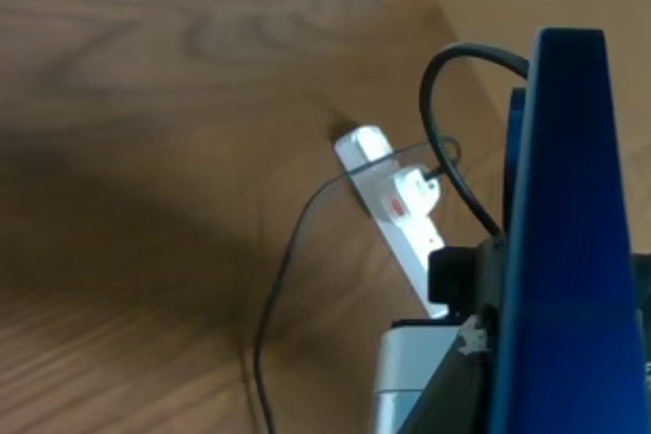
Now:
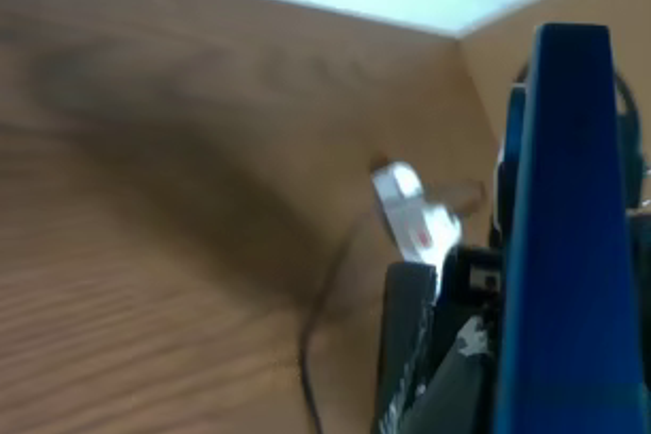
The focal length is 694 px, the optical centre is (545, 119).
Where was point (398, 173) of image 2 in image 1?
[362, 137]
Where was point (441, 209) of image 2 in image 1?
[415, 172]
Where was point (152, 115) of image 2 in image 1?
[31, 118]
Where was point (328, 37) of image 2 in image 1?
out of view
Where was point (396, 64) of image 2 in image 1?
[350, 10]
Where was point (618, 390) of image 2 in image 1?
on the gripper
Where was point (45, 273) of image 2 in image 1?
out of view
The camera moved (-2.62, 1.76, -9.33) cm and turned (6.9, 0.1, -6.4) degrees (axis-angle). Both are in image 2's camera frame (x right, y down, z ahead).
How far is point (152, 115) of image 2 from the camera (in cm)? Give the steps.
Same point in image 1: (31, 118)
Lens distortion: too large to triangulate
Depth ≈ 52.2 cm
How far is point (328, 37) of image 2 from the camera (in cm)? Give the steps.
Same point in image 1: out of view, so can't triangulate
Depth ≈ 81.8 cm
